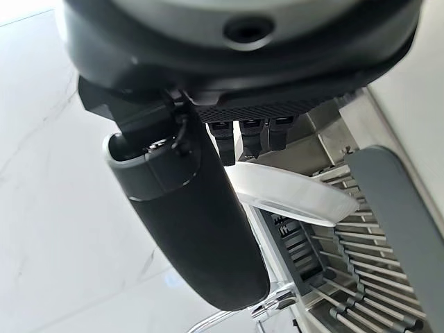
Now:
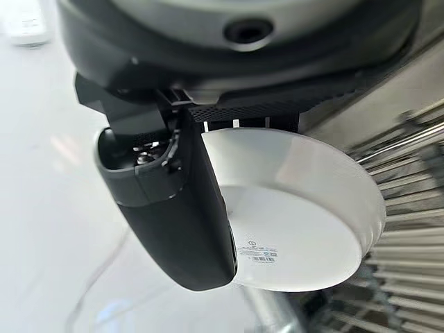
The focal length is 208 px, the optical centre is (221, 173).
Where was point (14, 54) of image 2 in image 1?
hidden
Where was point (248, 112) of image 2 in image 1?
on the gripper
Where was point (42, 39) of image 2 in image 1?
hidden
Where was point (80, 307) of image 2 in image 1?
[154, 258]
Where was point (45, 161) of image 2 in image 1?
hidden
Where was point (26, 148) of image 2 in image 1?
hidden
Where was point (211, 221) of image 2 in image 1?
on the gripper
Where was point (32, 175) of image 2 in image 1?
hidden
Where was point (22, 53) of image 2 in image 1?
hidden
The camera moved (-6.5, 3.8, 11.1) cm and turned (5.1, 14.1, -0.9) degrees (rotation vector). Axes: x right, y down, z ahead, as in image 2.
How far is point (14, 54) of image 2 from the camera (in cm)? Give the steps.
In image 1: hidden, so can't triangulate
Estimated depth ≈ 39.5 cm
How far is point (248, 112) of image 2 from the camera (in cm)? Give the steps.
In image 1: it moves with the camera, so can't triangulate
Estimated depth ≈ 8.7 cm
